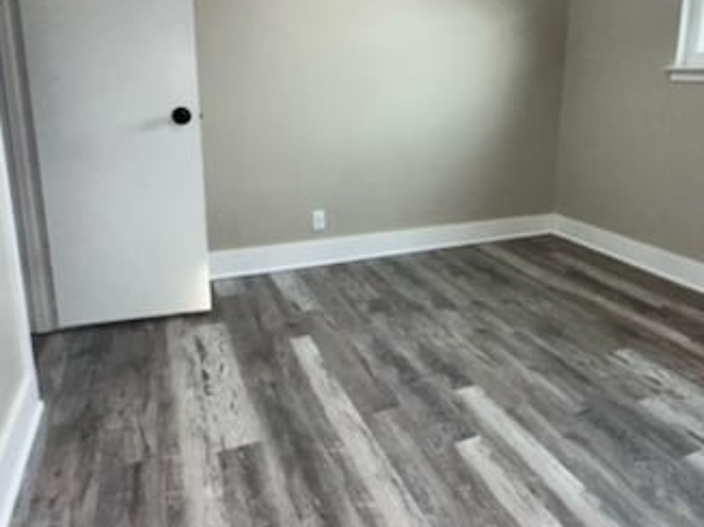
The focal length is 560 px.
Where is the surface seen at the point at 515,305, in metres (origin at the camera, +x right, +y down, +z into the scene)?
(0.85, 0.20, 2.85)

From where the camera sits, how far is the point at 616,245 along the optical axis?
3.50 m

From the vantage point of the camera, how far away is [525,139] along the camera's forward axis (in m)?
3.81

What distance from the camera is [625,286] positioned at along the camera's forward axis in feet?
9.98

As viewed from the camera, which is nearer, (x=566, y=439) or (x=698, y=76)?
(x=566, y=439)

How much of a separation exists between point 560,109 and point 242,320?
2639 mm

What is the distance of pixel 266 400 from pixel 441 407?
628 mm

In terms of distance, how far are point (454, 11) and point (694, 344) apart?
2.35 meters

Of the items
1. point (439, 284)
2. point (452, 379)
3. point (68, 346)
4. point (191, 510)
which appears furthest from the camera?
point (439, 284)

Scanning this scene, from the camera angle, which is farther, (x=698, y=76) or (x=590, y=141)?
(x=590, y=141)

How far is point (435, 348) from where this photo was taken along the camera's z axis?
2.45 m

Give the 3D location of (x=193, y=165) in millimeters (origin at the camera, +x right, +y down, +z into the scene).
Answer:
(-698, -463, 2632)

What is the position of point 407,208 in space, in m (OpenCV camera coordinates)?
(0.38, -0.38, 3.66)

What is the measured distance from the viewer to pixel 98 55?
241 cm

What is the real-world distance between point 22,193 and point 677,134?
10.8 feet

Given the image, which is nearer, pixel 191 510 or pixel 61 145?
pixel 191 510

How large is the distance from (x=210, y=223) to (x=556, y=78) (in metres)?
2.52

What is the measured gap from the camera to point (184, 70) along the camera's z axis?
2.49 m

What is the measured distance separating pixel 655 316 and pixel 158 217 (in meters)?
2.42

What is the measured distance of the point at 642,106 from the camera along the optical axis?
316 centimetres

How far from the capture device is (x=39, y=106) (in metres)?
2.44

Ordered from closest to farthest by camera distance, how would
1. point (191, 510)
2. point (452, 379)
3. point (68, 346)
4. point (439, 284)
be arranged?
point (191, 510) < point (452, 379) < point (68, 346) < point (439, 284)

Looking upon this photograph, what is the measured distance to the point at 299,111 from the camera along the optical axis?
128 inches
